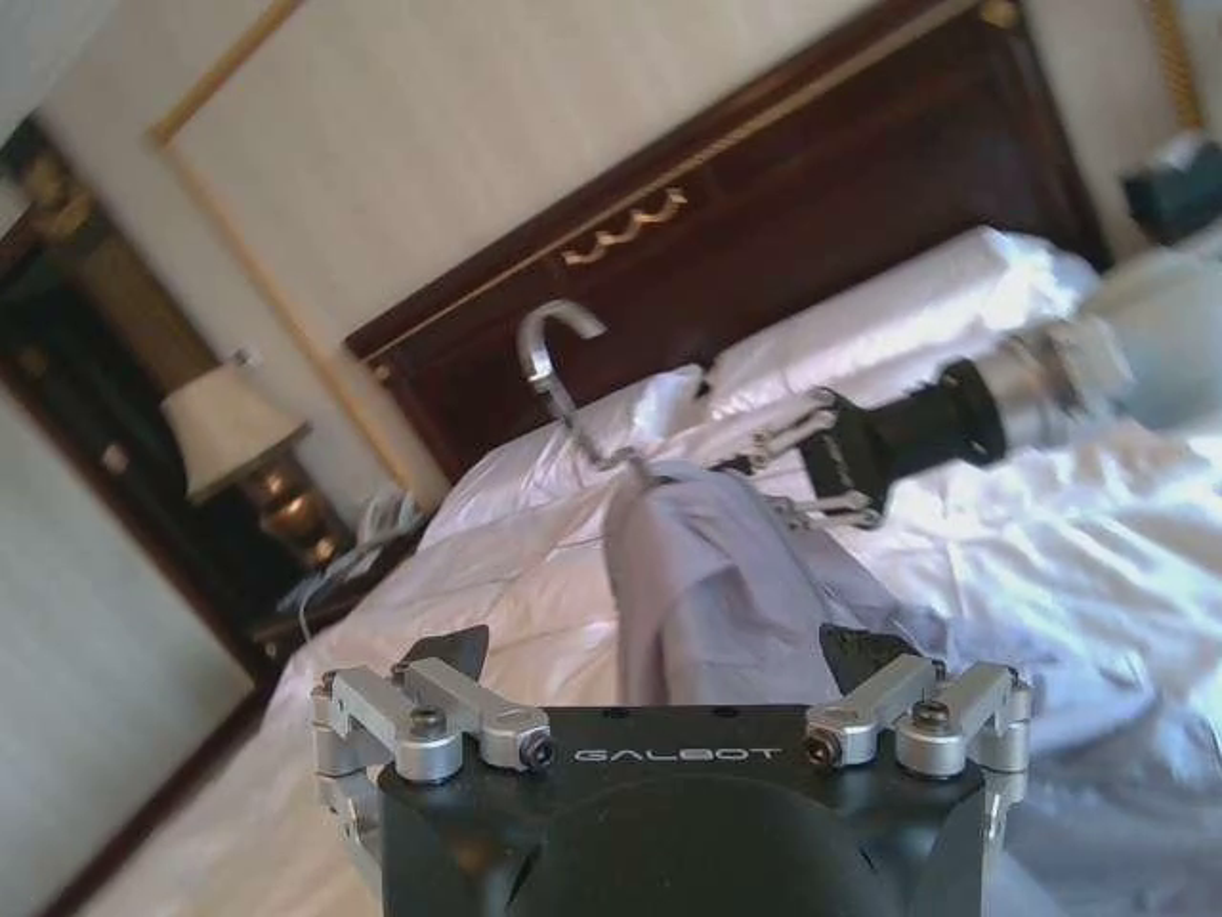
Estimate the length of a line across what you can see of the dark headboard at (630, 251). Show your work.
Physical span ≈ 195.2 cm
Edge pixels: (348, 345), (1054, 112)
Span in the image = sqrt((1054 - 348)^2 + (345 - 112)^2) = 743 px
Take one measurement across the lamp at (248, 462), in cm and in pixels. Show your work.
Physical span ≈ 59.4 cm
Edge pixels: (211, 371), (279, 539)
Span in the image = sqrt((279 - 211)^2 + (539 - 371)^2) = 181 px
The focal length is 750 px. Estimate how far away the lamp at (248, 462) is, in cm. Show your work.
Depth = focal length * physical span / span in the image = 750 * 59.4 / 181 = 246.1 cm
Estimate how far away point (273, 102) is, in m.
2.122
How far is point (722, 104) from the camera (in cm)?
171.8
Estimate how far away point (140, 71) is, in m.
2.204
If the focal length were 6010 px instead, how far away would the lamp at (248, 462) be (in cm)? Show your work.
Depth = focal length * physical span / span in the image = 6010 * 59.4 / 181 = 1972.3 cm
